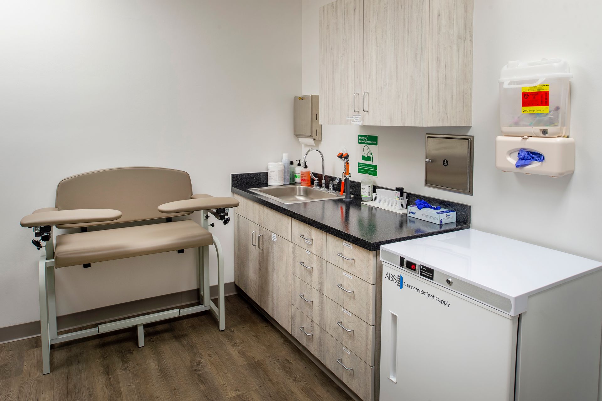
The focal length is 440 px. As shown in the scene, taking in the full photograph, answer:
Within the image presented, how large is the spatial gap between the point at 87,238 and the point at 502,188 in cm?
237

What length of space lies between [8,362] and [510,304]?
280cm

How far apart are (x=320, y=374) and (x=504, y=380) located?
4.23 feet

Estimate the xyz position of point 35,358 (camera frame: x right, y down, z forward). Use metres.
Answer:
(-1.63, 0.97, 2.69)

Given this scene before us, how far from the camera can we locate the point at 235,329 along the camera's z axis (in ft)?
9.99

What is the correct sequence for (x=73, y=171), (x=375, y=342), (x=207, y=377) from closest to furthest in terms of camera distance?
1. (x=375, y=342)
2. (x=207, y=377)
3. (x=73, y=171)

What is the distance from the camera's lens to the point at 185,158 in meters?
3.31

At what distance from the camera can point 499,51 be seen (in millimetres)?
2045

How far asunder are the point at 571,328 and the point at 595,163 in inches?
25.6

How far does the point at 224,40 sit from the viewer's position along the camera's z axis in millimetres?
3369

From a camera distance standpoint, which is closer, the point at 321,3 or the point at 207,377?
the point at 207,377

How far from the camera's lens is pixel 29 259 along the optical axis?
9.49 ft

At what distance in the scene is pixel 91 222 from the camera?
2.43 metres

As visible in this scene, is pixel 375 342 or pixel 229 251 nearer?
pixel 375 342

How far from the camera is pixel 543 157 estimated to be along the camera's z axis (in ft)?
5.87

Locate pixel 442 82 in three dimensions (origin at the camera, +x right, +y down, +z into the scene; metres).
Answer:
(0.68, -0.57, 2.11)

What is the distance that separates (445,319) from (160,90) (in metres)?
2.52

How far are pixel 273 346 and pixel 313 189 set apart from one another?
4.07 feet

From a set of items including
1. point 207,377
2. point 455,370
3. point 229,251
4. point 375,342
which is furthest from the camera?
point 229,251

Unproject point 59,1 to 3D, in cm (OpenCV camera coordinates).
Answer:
(-154, -127, 278)

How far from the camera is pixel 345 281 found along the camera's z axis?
2186 millimetres

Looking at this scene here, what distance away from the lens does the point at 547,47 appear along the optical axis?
185 centimetres

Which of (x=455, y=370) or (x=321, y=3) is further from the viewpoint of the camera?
(x=321, y=3)
